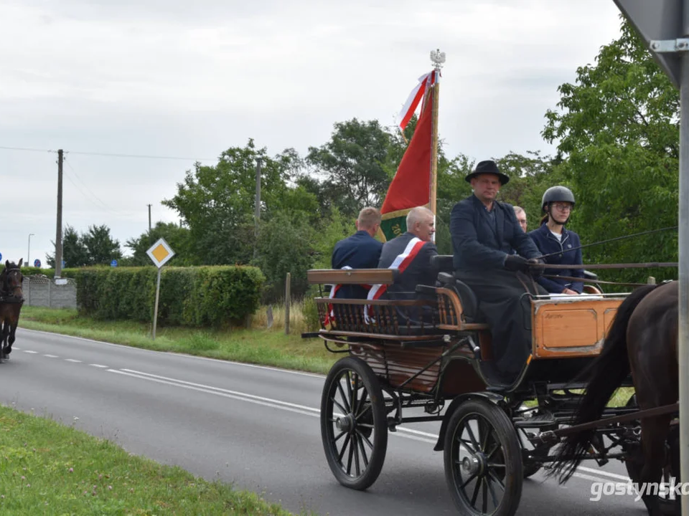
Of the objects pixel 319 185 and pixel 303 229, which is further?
pixel 319 185

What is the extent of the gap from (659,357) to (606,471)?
294 cm

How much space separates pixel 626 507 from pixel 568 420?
1268 mm

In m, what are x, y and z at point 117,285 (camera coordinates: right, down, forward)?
(-9.19, 1.12, 35.76)

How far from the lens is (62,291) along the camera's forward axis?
49.5 meters

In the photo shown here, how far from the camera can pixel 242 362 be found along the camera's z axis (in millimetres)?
19463

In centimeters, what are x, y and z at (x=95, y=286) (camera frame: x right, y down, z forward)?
(-1069, 122, 3799)

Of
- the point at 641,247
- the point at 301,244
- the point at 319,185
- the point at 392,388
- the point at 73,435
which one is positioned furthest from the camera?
the point at 319,185

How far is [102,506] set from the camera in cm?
573

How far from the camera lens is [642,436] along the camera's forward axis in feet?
17.0

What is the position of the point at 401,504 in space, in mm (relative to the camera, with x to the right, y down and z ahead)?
(432, 1867, 6682)

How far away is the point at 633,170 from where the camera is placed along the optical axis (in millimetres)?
18270

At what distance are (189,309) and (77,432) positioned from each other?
2136 centimetres

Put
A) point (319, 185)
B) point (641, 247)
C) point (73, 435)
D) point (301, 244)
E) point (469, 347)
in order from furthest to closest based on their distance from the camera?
point (319, 185)
point (301, 244)
point (641, 247)
point (73, 435)
point (469, 347)

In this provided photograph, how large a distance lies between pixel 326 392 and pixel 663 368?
3.38 meters

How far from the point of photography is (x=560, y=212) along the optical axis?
7.74 meters

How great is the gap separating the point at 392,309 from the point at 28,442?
3.92 m

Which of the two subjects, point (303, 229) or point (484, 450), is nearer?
point (484, 450)

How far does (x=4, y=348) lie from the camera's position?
747 inches

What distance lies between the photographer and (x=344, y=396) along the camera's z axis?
24.8ft

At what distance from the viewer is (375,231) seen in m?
8.45

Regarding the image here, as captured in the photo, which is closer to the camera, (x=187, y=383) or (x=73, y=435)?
(x=73, y=435)

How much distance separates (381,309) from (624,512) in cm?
231
